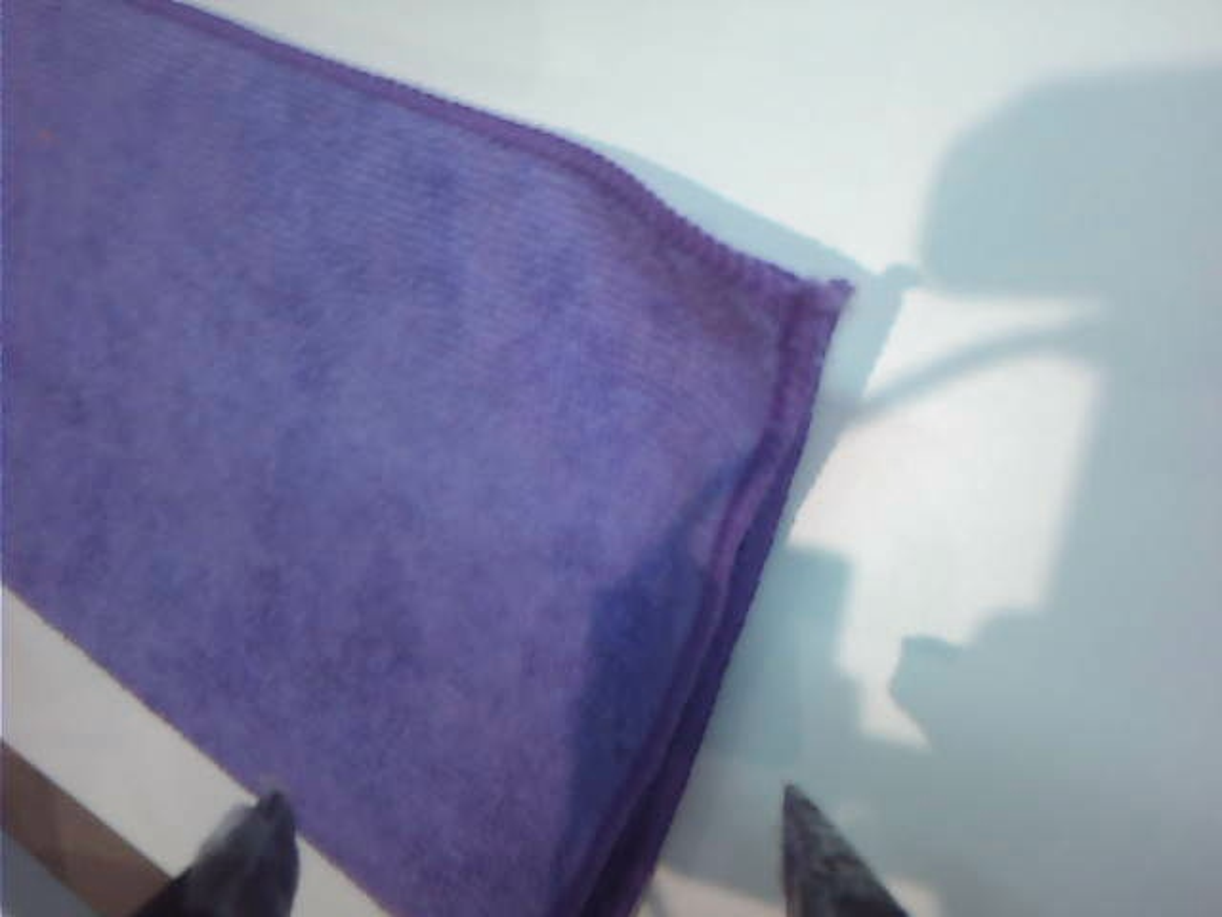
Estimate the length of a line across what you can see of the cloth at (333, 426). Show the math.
Actual span ≈ 15.1 cm
Edge pixels: (218, 760), (447, 102)
Span in pixels = sqrt((447 - 218)^2 + (760 - 102)^2) = 697 px
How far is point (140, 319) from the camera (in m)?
0.196
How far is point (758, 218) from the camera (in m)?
0.141
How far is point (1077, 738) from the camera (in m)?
0.130
